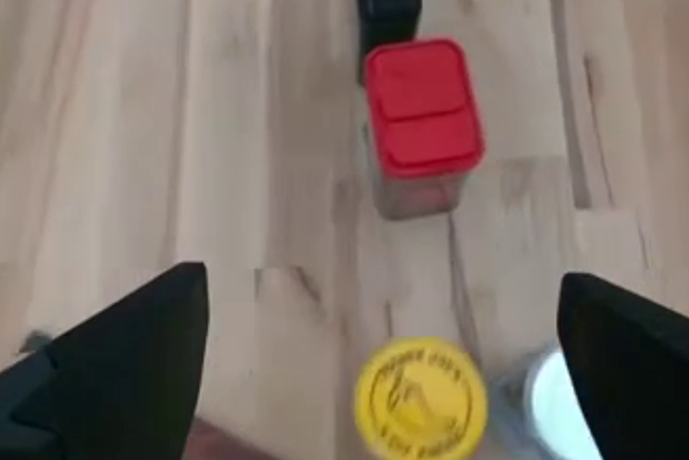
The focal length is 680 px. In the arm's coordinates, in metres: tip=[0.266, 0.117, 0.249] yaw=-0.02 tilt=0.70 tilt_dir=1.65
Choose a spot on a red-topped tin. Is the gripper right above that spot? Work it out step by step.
Red-topped tin: pixel (427, 135)
Going straight down, the gripper lands at: (385, 364)
Gap right in the picture ≈ 0.022 m
Gap up in the picture ≈ 0.101 m
Picture right, in the arm's axes = (cos(yaw), sin(yaw)) = (cos(-0.02), sin(-0.02)) = (1.000, -0.020)
Picture up, in the arm's axes = (-sin(yaw), cos(yaw)) = (0.020, 1.000)
Move = gap right · picture right + gap up · picture up = 0.022 · (1.000, -0.020) + 0.101 · (0.020, 1.000) = (0.024, 0.101) m
Target = tip + move = (0.266, 0.117) + (0.024, 0.101) = (0.290, 0.218) m
Distance to move = √(0.024² + 0.101²) = 0.104 m
Lined up (within 0.02 m)? 0.104 ≥ 0.02, so no
